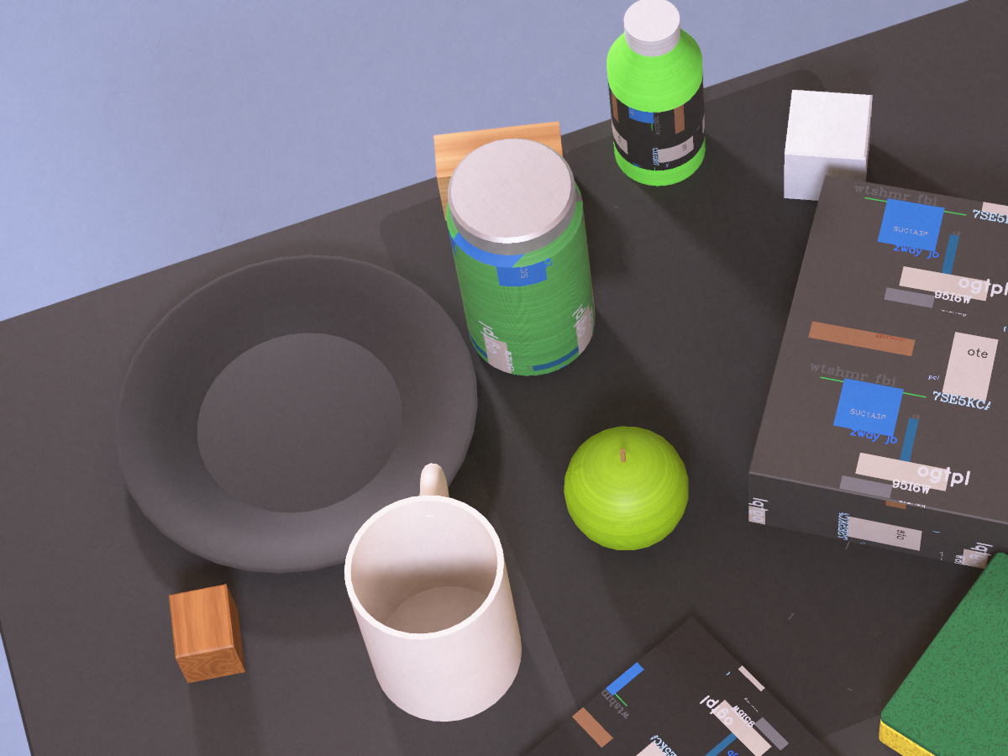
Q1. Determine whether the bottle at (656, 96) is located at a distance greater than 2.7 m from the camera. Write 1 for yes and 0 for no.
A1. 0

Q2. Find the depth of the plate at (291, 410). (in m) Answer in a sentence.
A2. It's roughly 1.33 m from the lens.

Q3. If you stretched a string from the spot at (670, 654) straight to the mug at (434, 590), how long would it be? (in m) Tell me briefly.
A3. 0.13 m

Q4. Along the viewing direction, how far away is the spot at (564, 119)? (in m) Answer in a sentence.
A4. I'd estimate 2.48 m.

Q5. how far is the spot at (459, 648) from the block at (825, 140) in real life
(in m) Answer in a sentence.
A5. It's about 0.37 m.

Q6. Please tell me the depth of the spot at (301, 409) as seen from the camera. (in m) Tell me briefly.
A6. Depth: 1.33 m.

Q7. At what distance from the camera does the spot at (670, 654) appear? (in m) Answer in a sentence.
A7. Its depth is about 1.23 m.

